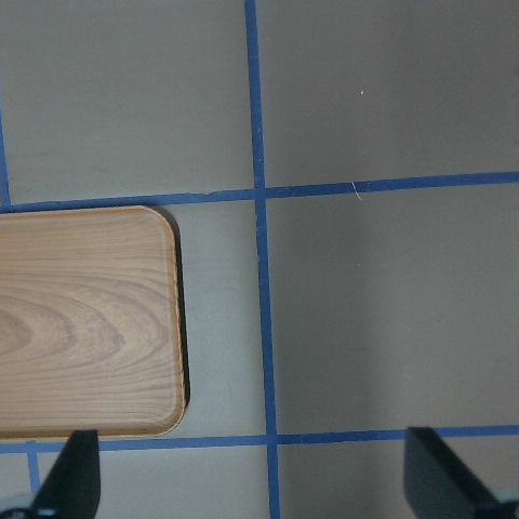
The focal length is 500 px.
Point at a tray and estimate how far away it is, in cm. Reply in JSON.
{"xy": [23, 319], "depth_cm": 49.5}
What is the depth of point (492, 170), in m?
0.456
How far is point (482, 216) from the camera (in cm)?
46.1
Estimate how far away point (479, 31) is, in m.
0.443
